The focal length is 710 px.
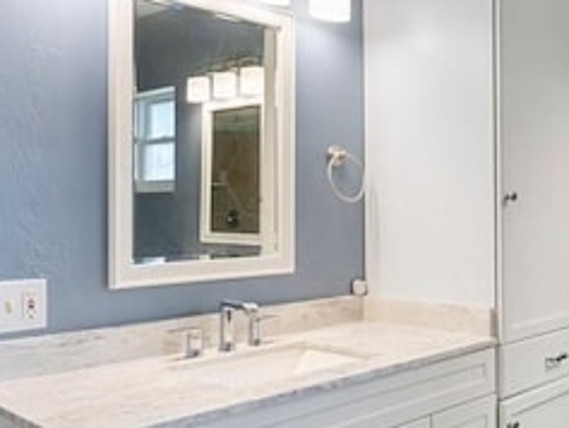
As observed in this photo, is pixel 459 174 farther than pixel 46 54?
Yes

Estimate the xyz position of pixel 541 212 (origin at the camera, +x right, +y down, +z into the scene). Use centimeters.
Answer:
(87, 0, 227)

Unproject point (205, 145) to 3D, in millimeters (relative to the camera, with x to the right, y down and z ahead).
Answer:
(-222, -203, 2160)

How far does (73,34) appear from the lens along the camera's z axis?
1.88 m

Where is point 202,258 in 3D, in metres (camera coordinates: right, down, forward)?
(-0.23, 0.13, 2.13)

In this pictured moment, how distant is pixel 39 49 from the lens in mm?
1828

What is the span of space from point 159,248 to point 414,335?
813 mm

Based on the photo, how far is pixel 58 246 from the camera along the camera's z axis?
1.85 m

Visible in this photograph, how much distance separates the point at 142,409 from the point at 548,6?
5.93 feet

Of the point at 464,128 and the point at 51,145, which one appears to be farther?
the point at 464,128

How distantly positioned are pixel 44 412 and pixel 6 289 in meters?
0.39

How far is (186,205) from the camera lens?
2108 millimetres

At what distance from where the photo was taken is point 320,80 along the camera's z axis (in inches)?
94.4

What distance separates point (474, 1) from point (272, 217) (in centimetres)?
93

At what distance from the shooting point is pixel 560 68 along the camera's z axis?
2342mm

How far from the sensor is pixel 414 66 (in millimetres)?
2354

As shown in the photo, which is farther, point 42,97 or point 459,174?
point 459,174

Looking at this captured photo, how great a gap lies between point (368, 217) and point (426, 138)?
0.37 meters

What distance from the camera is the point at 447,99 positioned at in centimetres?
225

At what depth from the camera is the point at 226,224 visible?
86.8 inches

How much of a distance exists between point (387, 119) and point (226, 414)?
4.28ft
